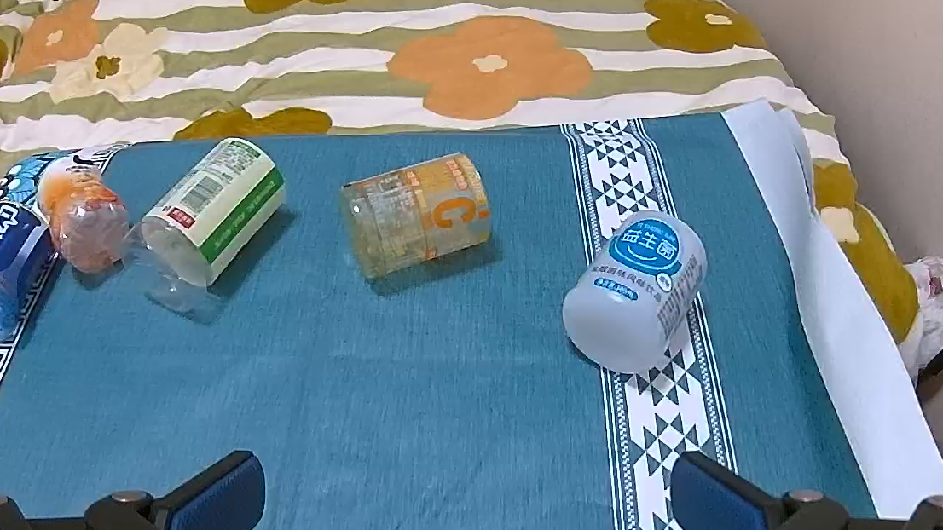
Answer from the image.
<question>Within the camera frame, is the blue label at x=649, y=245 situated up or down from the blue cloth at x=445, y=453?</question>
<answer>Up.</answer>
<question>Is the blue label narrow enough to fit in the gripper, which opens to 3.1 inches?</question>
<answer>Yes.</answer>
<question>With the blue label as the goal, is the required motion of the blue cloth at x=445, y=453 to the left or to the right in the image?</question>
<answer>Right.</answer>
